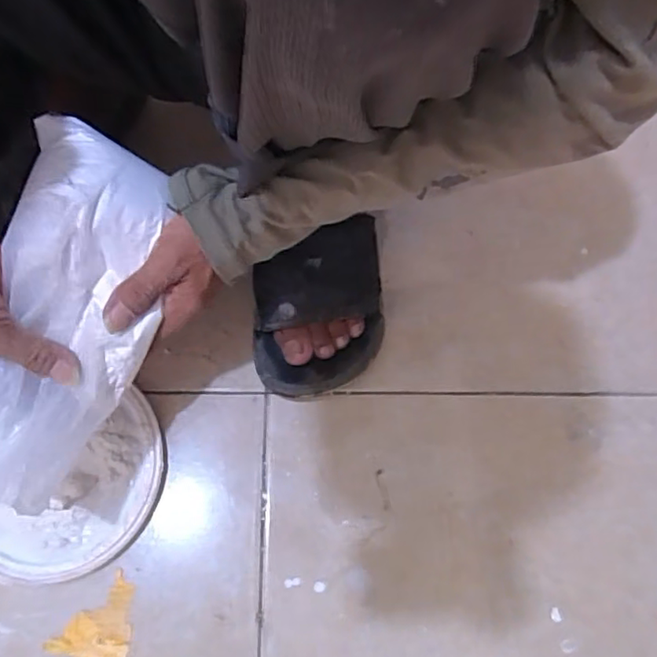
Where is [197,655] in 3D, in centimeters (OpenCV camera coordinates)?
(-9.9, 24.7, 44.4)

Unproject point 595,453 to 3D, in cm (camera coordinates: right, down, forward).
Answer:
(21.8, 10.3, 50.7)

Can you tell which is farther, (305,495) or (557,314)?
(557,314)

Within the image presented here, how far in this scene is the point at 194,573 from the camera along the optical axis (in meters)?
0.46

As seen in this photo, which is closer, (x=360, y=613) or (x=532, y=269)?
(x=360, y=613)

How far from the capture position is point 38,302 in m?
0.38

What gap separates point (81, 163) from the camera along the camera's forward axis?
36.6 cm

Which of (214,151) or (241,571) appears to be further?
(214,151)

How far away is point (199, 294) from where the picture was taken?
391 mm

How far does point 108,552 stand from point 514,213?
46.1cm

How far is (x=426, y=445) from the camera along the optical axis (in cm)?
50.1

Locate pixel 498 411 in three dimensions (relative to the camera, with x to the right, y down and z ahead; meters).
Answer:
(0.143, 0.070, 0.519)

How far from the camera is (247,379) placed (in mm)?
520

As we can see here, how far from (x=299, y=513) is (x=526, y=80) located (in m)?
0.34

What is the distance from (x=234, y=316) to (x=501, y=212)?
26.5 cm

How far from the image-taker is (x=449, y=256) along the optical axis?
56.0 centimetres

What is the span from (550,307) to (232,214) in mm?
316

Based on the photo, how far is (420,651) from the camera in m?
0.45

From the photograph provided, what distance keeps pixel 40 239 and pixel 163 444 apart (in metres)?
0.20

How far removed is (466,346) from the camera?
0.54 metres

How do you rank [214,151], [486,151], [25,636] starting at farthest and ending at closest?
[214,151], [25,636], [486,151]

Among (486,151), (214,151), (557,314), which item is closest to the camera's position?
(486,151)

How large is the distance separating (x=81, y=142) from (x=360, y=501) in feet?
1.09
